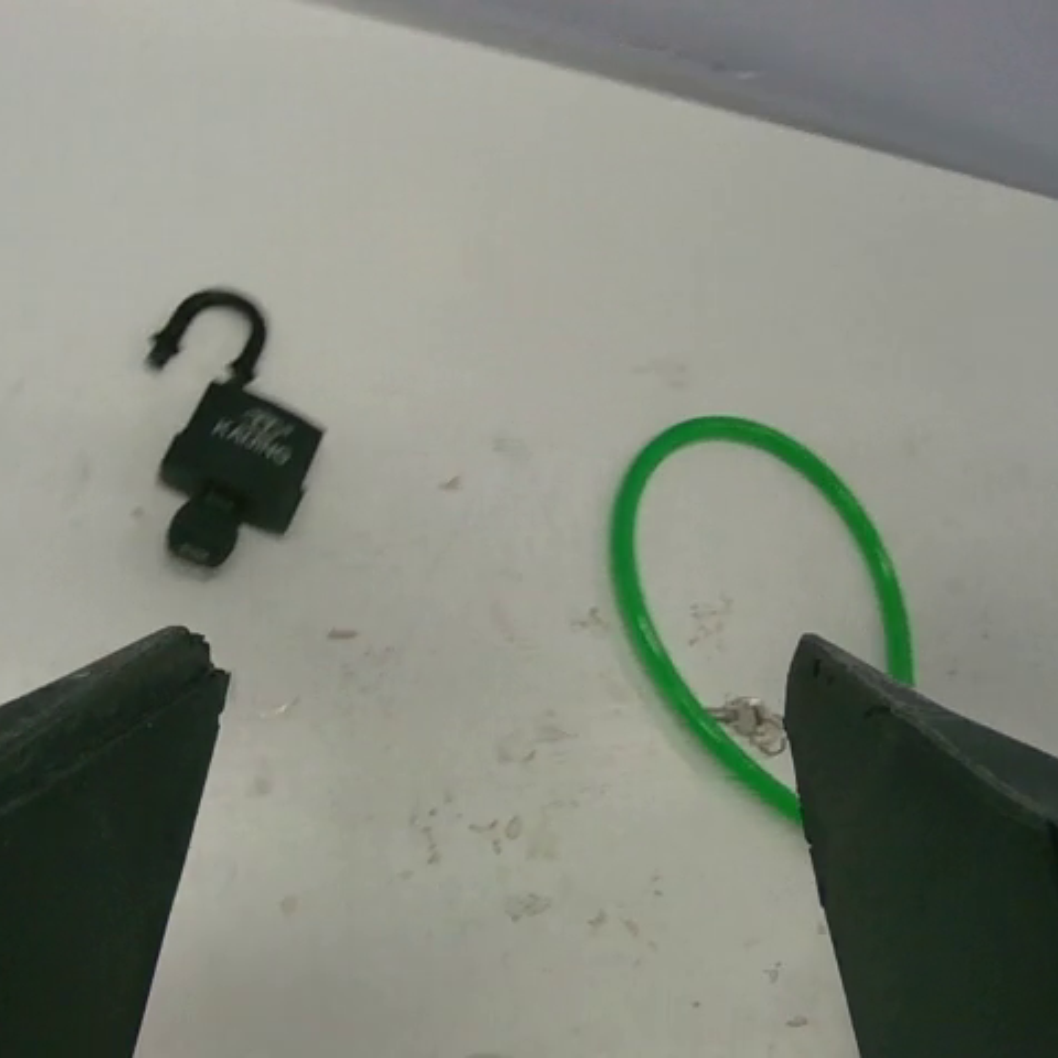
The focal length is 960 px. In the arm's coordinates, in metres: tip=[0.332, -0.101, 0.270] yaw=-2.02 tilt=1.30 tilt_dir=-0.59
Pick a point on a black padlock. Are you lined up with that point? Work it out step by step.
Black padlock: pixel (236, 463)
Going straight down, the gripper lands at: (230, 809)
Error right in the image ~ -0.017 m
Error up in the image ~ 0.133 m
Image right, in the arm's axes = (cos(yaw), sin(yaw)) = (cos(-2.02), sin(-2.02)) = (-0.434, -0.901)
Image up, in the arm's axes = (-sin(yaw), cos(yaw)) = (0.901, -0.434)
Move = error right * image right + error up * image up = -0.017 * (-0.434, -0.901) + 0.133 * (0.901, -0.434) = (0.127, -0.042) m
Goal = tip + move = (0.332, -0.101) + (0.127, -0.042) = (0.459, -0.143) m
Length of the move = sqrt(0.127**2 + (-0.042)**2) = 0.134 m
Lined up (within 0.02 m)? 0.134 >= 0.02, so no
